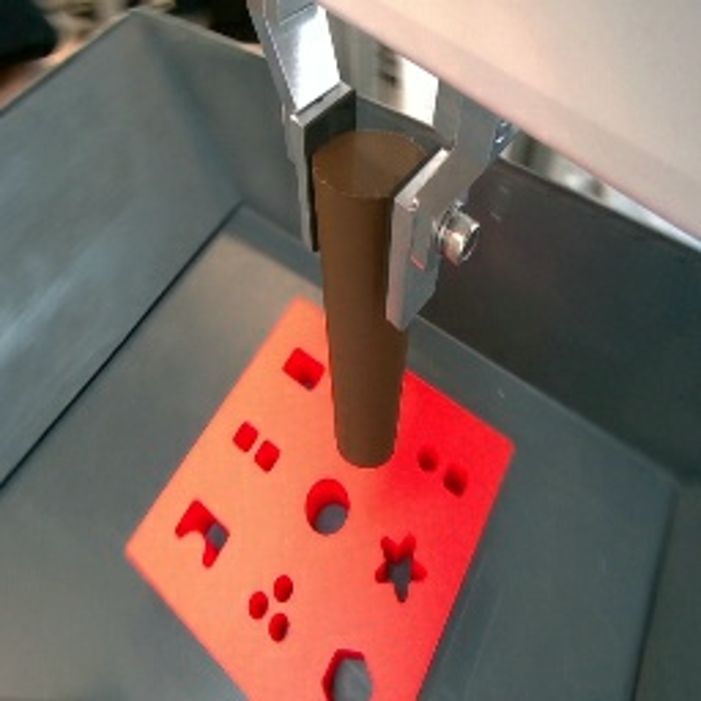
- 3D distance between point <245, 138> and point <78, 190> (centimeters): 18.3
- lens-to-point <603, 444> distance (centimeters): 39.4
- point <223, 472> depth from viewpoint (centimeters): 35.7
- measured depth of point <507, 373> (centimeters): 43.2
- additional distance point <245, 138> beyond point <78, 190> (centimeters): 6.8
